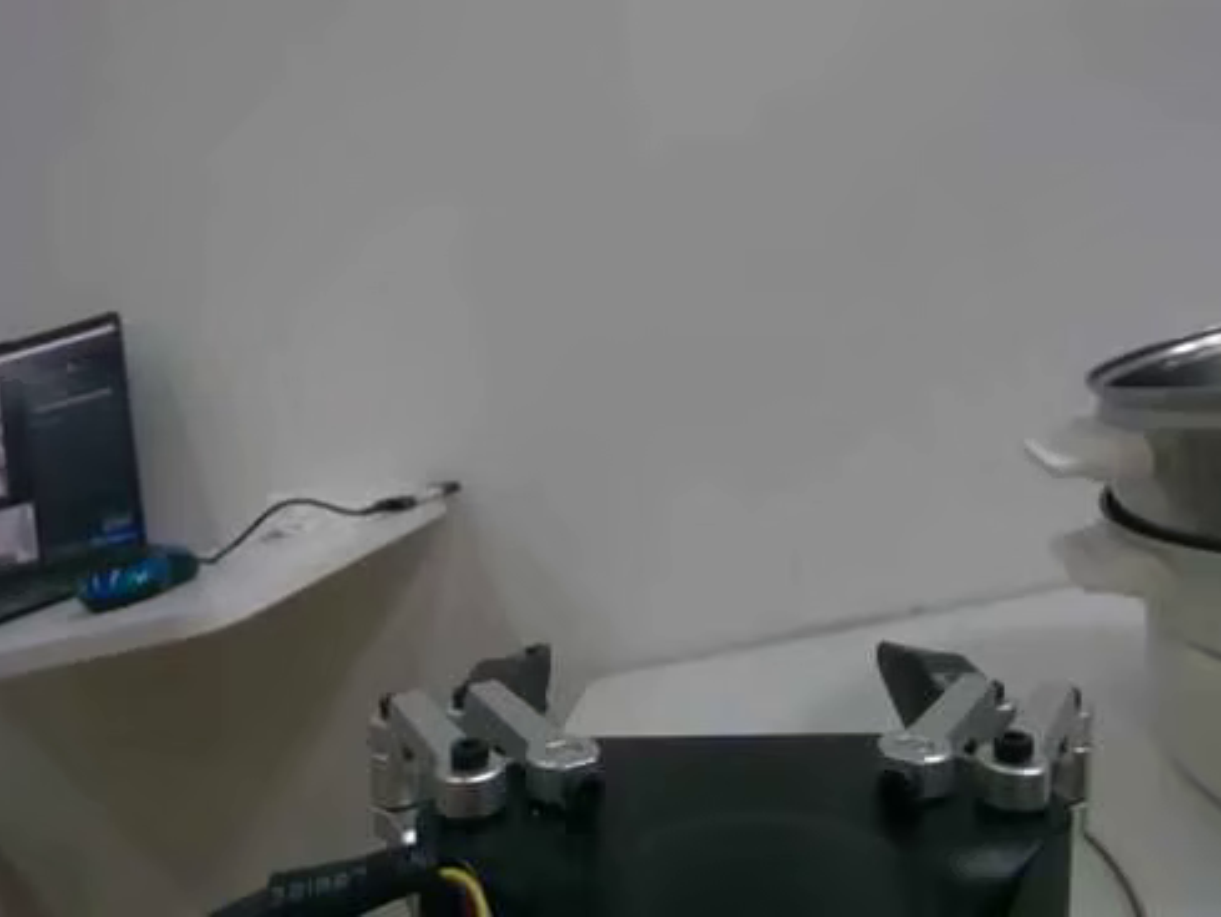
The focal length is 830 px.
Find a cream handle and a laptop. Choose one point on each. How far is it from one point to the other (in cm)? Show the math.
Cream handle: at (1090, 449), depth ≈ 39.8 cm
Laptop: at (3, 469), depth ≈ 81.1 cm
Gap across the image ≈ 86.6 cm
Depth gap = 81.1 − 39.8 = 41.3 cm
Distance = √(gap across the image² + depth gap²) = √(86.6² + 41.3²) = 95.9 cm
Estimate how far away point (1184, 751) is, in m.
0.415
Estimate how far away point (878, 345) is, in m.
0.736
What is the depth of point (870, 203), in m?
0.719
